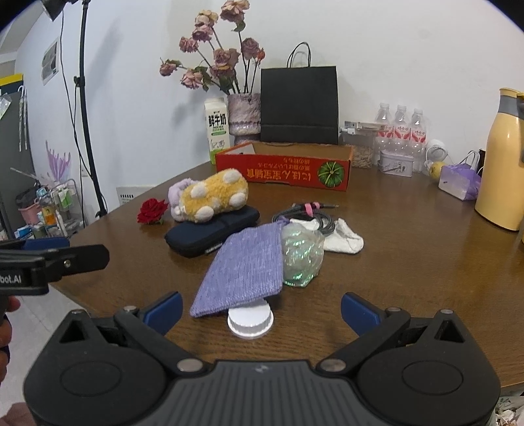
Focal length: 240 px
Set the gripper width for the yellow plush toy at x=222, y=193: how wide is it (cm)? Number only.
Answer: 4.9
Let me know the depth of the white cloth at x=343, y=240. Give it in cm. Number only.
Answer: 31.0
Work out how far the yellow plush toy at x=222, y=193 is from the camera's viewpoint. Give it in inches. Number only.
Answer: 12.7
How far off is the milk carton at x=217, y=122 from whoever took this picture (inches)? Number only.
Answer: 29.1
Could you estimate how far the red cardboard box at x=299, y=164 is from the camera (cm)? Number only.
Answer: 51.4
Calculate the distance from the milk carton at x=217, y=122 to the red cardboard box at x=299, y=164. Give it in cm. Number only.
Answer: 39.4
